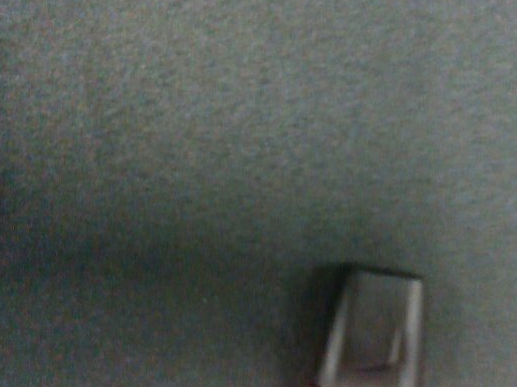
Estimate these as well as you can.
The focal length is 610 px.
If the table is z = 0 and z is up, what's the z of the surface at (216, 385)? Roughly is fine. 0 centimeters
